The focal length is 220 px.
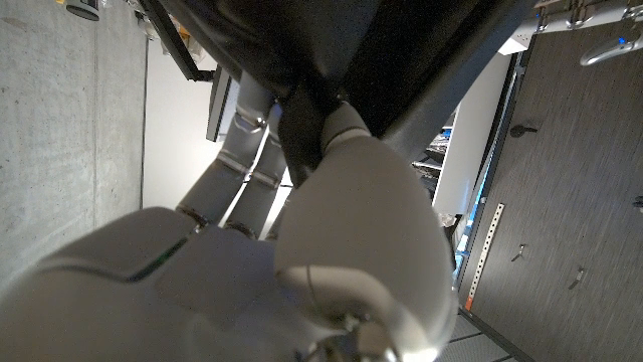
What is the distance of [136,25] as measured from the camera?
1549 millimetres

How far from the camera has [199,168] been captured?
214.0cm

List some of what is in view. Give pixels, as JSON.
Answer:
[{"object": "black handle", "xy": [300, 111]}]

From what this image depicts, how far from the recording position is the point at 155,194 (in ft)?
6.71

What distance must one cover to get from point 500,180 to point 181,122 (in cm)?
277.3

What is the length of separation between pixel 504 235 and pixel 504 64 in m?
1.25

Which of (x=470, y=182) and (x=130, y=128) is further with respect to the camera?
(x=470, y=182)

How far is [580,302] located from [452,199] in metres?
0.90

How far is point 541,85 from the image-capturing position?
1.61 meters

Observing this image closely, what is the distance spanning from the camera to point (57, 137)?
36.23 inches

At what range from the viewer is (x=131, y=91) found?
1.57 meters

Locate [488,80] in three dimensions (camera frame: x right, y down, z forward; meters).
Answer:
(1.337, -0.758, 1.734)

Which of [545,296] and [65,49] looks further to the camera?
[545,296]

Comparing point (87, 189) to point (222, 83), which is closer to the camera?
point (222, 83)

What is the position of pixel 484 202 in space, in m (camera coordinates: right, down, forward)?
(1.441, 0.130, 1.914)

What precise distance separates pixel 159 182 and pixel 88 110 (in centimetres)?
102.6

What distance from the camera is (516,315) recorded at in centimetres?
167.6

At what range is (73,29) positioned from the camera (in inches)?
37.45
